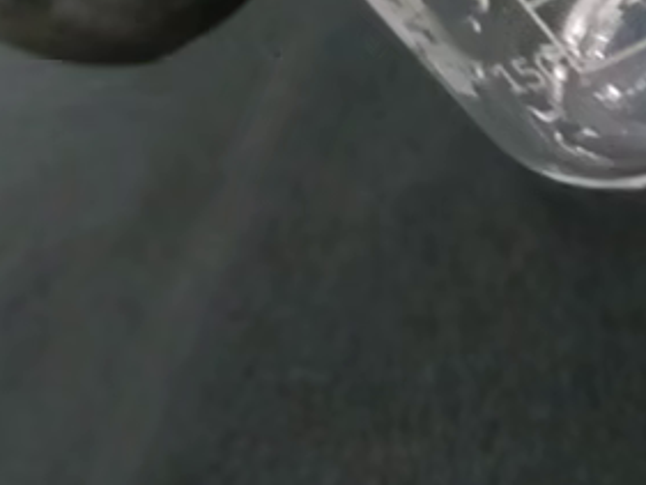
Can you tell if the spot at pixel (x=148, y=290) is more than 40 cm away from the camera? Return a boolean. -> false
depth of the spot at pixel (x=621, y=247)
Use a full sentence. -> The spot at pixel (x=621, y=247) sits 14.3 cm from the camera.
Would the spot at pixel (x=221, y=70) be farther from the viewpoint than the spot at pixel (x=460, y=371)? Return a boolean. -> true
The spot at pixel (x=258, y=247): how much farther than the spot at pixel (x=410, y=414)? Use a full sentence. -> The additional distance from the camera to the spot at pixel (x=258, y=247), beyond the spot at pixel (x=410, y=414), is 4.7 cm.
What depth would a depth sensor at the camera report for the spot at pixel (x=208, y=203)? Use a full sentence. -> The spot at pixel (x=208, y=203) lies at roughly 21.4 cm from the camera.
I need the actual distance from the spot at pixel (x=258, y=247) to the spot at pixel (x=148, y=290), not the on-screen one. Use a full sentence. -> The distance of the spot at pixel (x=258, y=247) from the spot at pixel (x=148, y=290) is about 2.3 cm.
